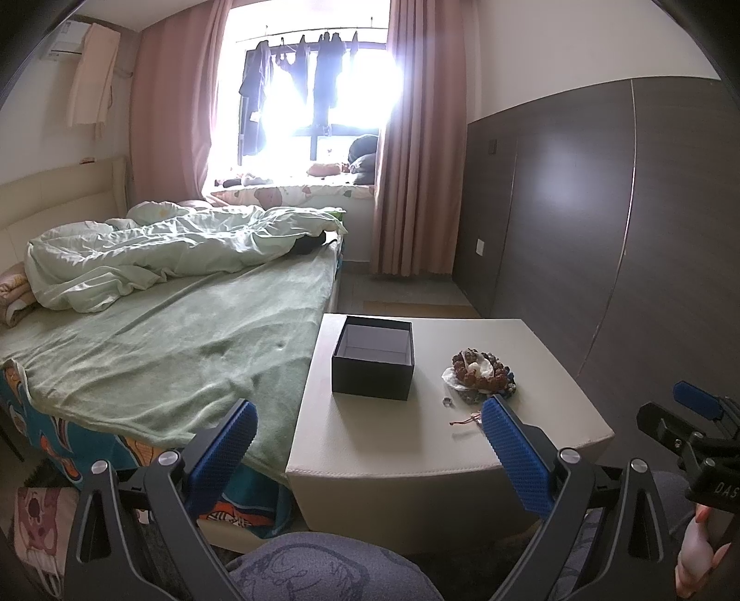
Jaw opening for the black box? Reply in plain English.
I'd put it at 11.1 cm.
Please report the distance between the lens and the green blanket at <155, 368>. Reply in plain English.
Depth: 37.3 cm.
